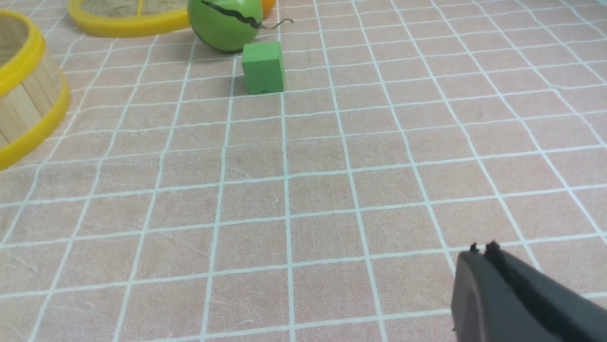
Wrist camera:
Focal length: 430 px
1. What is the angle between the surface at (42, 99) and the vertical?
Around 0 degrees.
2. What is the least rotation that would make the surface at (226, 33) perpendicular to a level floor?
Around 12 degrees.
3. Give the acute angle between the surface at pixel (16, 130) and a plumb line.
Around 0 degrees.
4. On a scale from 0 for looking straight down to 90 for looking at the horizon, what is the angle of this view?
Around 47 degrees.
